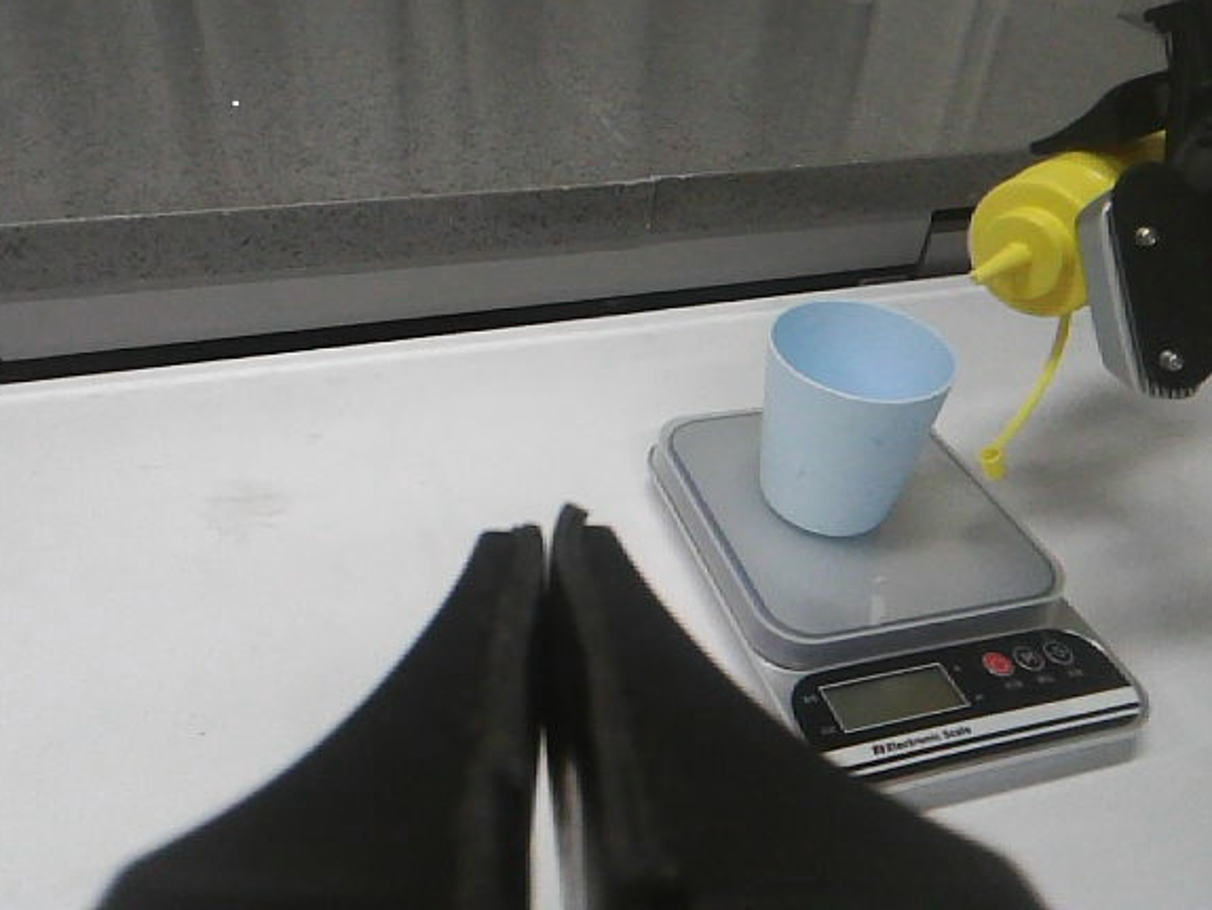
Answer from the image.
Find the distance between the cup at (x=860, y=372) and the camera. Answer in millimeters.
Around 456 mm.
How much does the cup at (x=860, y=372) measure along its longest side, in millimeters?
Around 100 mm.
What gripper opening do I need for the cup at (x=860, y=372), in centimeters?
Around 6.5 cm.
